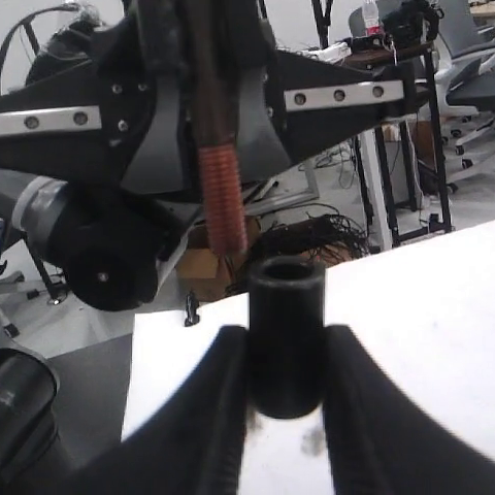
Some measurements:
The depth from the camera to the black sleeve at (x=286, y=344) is 0.11 metres.
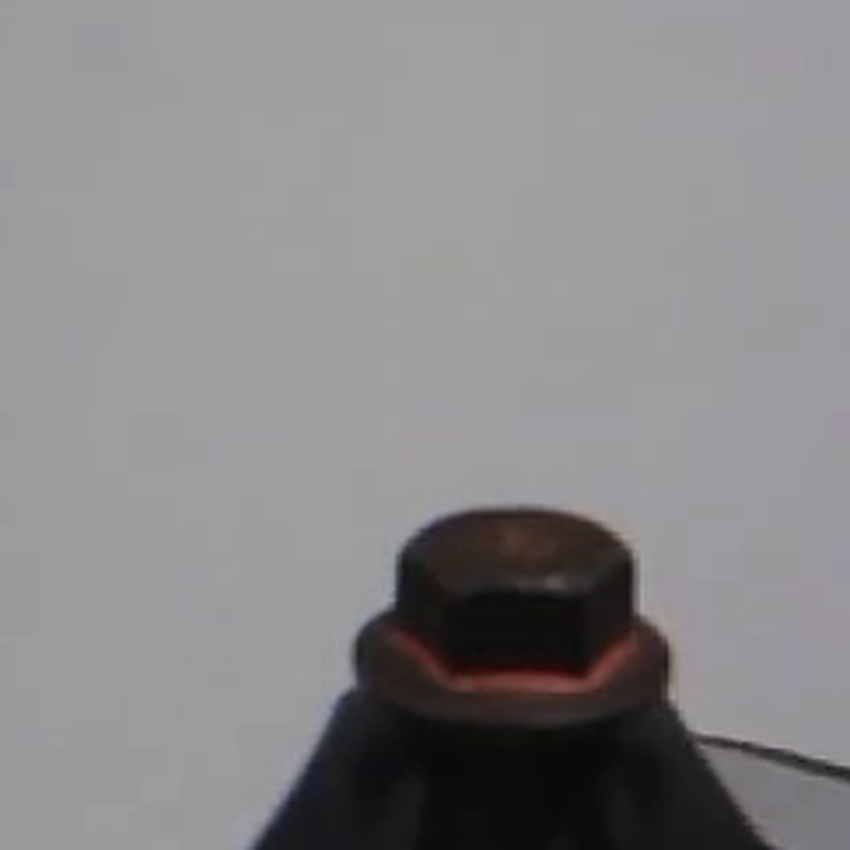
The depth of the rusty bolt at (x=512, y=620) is 0.10 metres.
